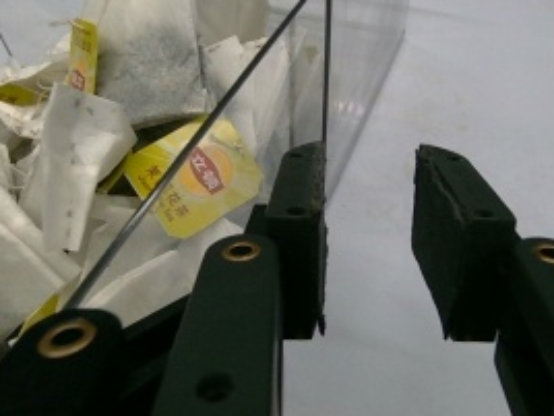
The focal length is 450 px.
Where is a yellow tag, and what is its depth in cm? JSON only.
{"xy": [187, 199], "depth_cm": 9.3}
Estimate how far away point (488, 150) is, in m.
0.247
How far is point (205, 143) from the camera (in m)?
0.095
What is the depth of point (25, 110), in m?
0.172
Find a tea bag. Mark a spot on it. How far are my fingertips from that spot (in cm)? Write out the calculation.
Where the fingertips would meet: at (369, 202), depth ≈ 11.2 cm
Tea bag: at (139, 3), depth ≈ 13.7 cm
Forward = object depth − fingertip depth = 13.7 − 11.2 = 2.5 cm
Right of the fingertips ≈ -6.9 cm
Down from the fingertips ≈ -5.9 cm
Total distance = √(forward² + right² + down²) = √(2.5² + (-6.9)² + (-5.9)²) = 9.4 cm
